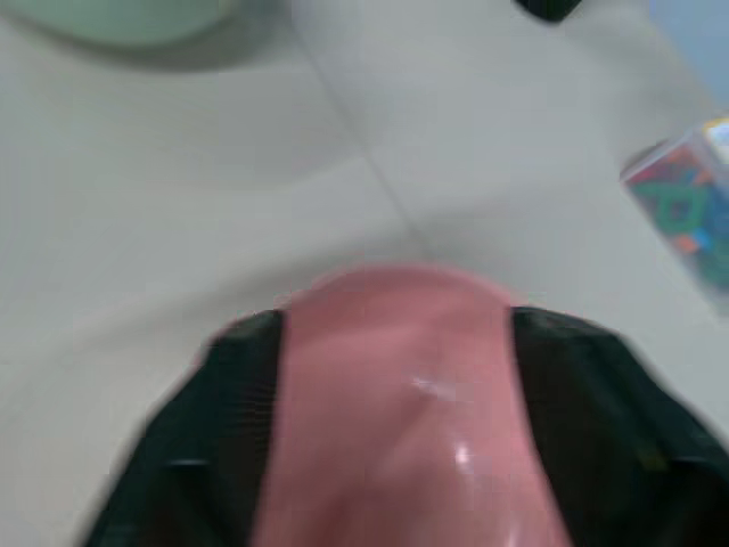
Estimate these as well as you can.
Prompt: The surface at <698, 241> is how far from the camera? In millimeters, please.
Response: About 298 mm

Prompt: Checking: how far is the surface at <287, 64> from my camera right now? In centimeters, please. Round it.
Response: About 23 cm

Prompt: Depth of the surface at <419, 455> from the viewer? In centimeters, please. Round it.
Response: About 18 cm

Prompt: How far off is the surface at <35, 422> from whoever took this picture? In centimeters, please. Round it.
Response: About 13 cm

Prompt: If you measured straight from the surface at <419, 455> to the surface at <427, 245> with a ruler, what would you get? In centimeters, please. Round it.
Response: About 10 cm

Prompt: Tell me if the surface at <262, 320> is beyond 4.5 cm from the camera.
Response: Yes

